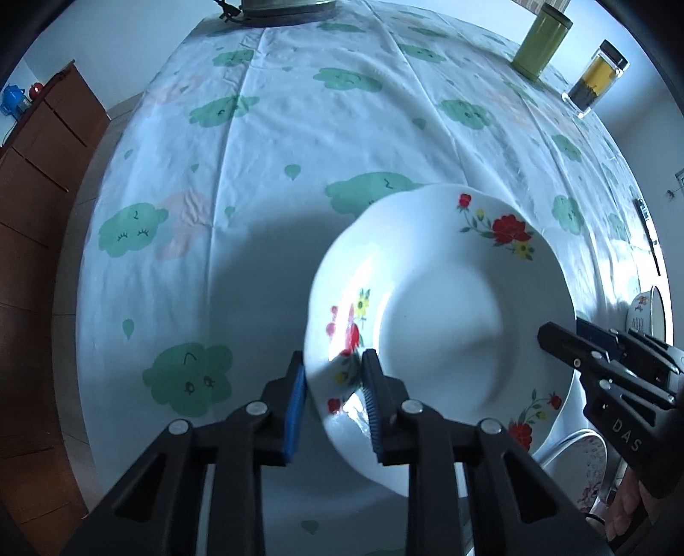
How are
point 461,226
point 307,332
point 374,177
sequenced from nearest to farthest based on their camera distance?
1. point 307,332
2. point 461,226
3. point 374,177

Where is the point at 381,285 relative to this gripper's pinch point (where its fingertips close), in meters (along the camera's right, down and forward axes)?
(0.025, -0.038, 0.006)

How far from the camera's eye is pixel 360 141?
0.170 meters

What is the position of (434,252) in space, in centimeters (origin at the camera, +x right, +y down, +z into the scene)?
(5.9, -2.3, 14.4)

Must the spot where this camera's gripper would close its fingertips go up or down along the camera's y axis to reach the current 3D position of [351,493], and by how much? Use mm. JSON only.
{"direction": "down", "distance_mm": 85}

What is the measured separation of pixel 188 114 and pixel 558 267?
32.6 cm

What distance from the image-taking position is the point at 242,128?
169 millimetres

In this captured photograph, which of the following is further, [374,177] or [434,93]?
[434,93]

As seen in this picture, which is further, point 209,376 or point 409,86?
point 409,86

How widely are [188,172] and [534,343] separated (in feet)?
0.893

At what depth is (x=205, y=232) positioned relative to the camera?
0.149m

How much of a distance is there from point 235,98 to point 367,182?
0.509 feet

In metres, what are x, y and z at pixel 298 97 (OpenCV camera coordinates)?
(-0.031, -0.168, 0.179)

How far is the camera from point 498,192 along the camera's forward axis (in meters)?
0.168

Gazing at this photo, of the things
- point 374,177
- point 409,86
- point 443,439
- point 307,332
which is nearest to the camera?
point 443,439

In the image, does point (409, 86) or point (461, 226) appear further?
point (409, 86)

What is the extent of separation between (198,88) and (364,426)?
326 millimetres

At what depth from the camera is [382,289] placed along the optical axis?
0.138m

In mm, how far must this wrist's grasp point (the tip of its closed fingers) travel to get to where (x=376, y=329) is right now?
28

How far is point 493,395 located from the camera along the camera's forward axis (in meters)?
0.133

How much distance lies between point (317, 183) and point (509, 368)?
17.4cm

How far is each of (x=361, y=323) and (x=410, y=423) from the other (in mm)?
66

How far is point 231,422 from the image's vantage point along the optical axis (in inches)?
2.64

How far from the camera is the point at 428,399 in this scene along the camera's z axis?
0.434ft

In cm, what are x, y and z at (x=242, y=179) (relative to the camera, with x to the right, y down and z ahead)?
(-6.3, -7.7, 15.9)

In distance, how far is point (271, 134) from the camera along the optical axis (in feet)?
0.552

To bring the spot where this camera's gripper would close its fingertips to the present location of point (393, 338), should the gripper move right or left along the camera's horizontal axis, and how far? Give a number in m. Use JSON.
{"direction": "right", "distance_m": 0.032}
